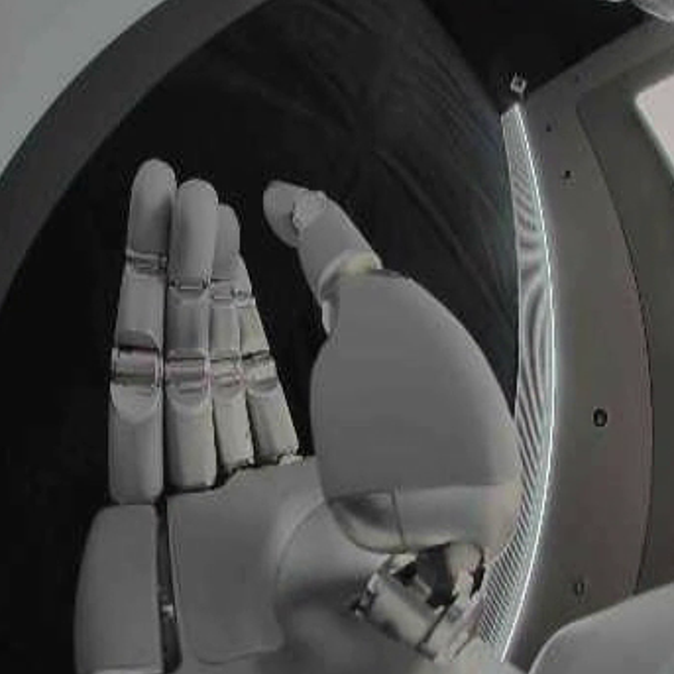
* **depth to the point at (342, 124):** 78.8 centimetres
* **estimated depth of the point at (474, 201):** 137.4 centimetres
* **line length the point at (335, 116) to the point at (303, 8):** 42.1 centimetres
* **distance from camera to the point at (335, 116):** 76.6 centimetres
* **the point at (303, 8) camera distance:** 68.7 centimetres
* **farther from viewpoint the point at (431, 226) vs the point at (356, 81):** the point at (431, 226)
* **the point at (419, 228) distance to camera:** 100.3 centimetres
